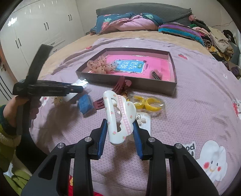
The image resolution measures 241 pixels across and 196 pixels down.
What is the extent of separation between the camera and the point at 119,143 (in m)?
0.097

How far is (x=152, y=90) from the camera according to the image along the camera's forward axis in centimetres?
22.0

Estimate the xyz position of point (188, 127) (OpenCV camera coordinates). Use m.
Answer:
(0.139, 0.058, 0.143)

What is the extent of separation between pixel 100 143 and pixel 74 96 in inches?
8.57

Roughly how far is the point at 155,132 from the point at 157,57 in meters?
0.324

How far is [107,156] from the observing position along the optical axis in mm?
139

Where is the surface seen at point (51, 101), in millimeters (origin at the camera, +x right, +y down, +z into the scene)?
(-240, 7, 262)

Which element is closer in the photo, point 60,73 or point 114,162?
point 114,162

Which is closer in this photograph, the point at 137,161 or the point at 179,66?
the point at 137,161

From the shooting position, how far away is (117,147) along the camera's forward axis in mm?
148

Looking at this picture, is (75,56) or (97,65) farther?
(75,56)

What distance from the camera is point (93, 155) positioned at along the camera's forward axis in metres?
0.062

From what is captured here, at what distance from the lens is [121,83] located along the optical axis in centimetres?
20.2

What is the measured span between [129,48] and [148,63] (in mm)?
133

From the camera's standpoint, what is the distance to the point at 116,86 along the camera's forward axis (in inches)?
8.48

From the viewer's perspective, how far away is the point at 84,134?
0.172 metres

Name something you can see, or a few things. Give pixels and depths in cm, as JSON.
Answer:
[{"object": "small dark clip", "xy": [155, 75], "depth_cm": 21.9}, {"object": "box", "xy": [150, 87], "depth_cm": 21.4}]

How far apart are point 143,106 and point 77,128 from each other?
0.492 feet
